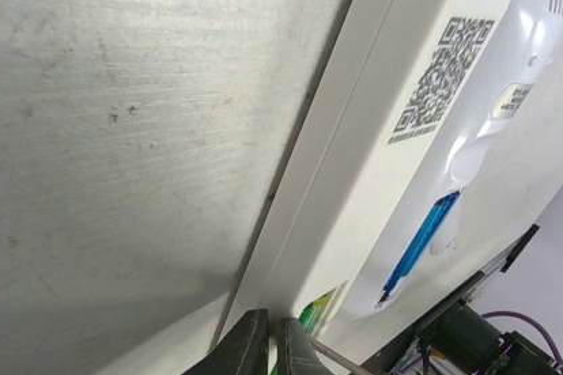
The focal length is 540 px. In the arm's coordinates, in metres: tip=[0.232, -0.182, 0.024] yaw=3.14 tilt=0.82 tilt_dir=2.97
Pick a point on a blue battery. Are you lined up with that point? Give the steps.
Blue battery: pixel (418, 242)
Where the gripper would land if lowered vertically: (240, 298)
Gap right in the picture ≈ 0.073 m
Gap up in the picture ≈ -0.032 m, ignoring height (the point only appears above the landing spot because of the viewpoint)
Picture right, in the arm's axes = (cos(yaw), sin(yaw)) = (cos(3.14), sin(3.14)) = (-1.000, 0.002)
Picture up, in the arm's axes = (-sin(yaw), cos(yaw)) = (-0.002, -1.000)
Move = gap right × picture right + gap up × picture up = 0.073 × (-1.000, 0.002) + (-0.032) × (-0.002, -1.000) = (-0.073, 0.032) m
New position = tip + move = (0.232, -0.182) + (-0.073, 0.032) = (0.159, -0.150) m
Distance to move = √((-0.073)² + 0.032²) = 0.080 m
Lined up (within 0.02 m)? 0.080 ≥ 0.02, so no
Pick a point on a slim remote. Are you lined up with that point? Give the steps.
Slim remote: pixel (374, 136)
Where the gripper would land if lowered vertically: (240, 298)
Gap right in the picture ≈ 0.029 m
Gap up in the picture ≈ 0.055 m
Picture right, in the arm's axes = (cos(yaw), sin(yaw)) = (cos(3.14), sin(3.14)) = (-1.000, 0.002)
Picture up, in the arm's axes = (-sin(yaw), cos(yaw)) = (-0.002, -1.000)
Move = gap right × picture right + gap up × picture up = 0.029 × (-1.000, 0.002) + 0.055 × (-0.002, -1.000) = (-0.029, -0.055) m
New position = tip + move = (0.232, -0.182) + (-0.029, -0.055) = (0.203, -0.237) m
Distance to move = √((-0.029)² + (-0.055)²) = 0.062 m
Lined up (within 0.02 m)? 0.062 ≥ 0.02, so no
